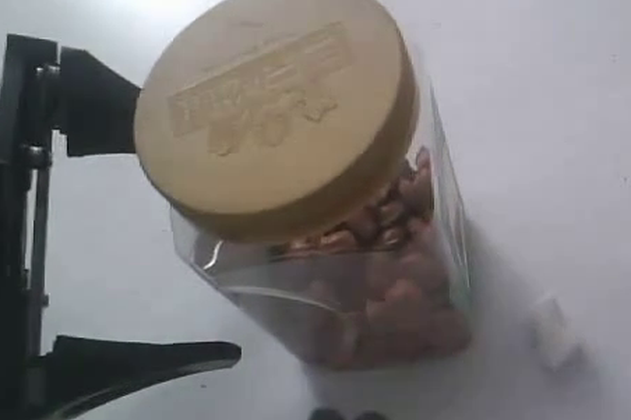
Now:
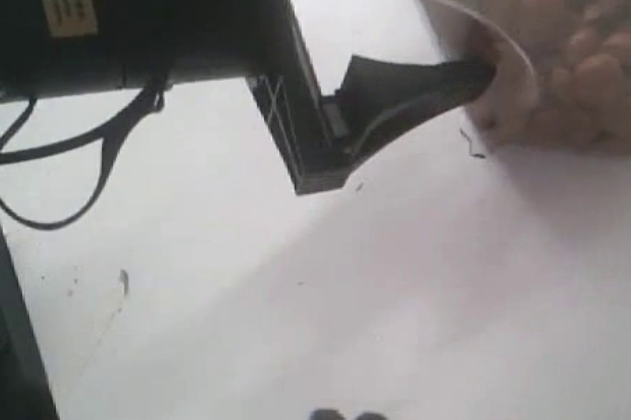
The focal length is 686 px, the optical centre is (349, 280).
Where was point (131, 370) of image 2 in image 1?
out of view
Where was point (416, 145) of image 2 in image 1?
hidden
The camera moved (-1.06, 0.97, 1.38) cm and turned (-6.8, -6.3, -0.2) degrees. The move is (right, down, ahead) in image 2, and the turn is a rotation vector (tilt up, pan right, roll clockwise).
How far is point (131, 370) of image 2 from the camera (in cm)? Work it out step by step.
In image 1: out of view, so can't triangulate
Depth ≈ 38.3 cm
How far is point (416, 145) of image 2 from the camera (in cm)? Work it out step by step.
In image 1: hidden, so can't triangulate
Depth ≈ 35.5 cm
